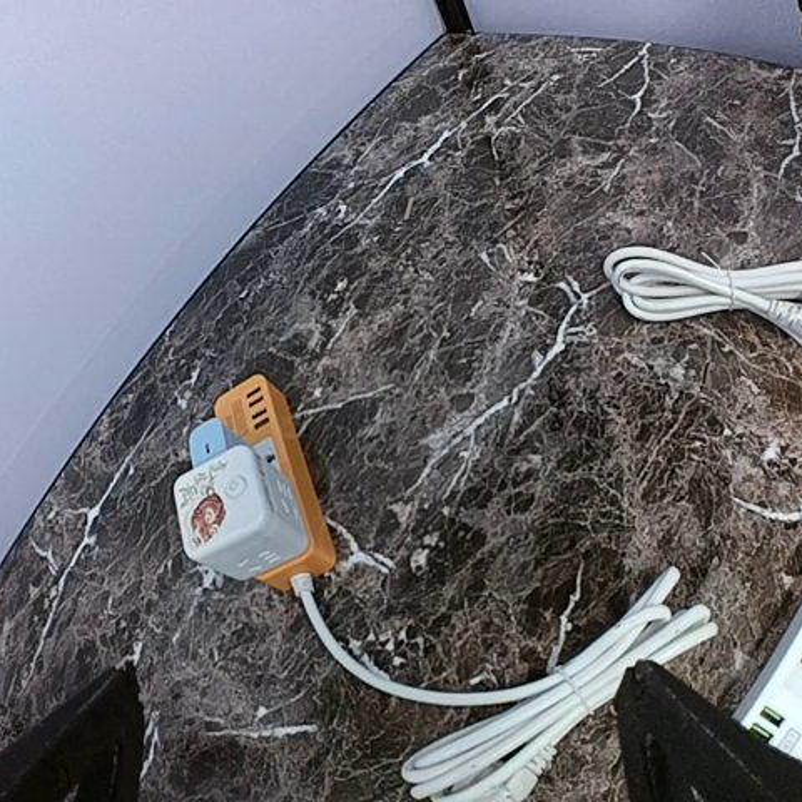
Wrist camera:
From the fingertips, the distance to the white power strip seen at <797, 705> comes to 24 cm.
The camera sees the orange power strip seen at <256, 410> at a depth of 42 cm.
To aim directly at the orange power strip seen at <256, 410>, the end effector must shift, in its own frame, down.
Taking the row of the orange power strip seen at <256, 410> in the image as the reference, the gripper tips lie below it.
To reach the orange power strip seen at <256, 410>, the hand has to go left.
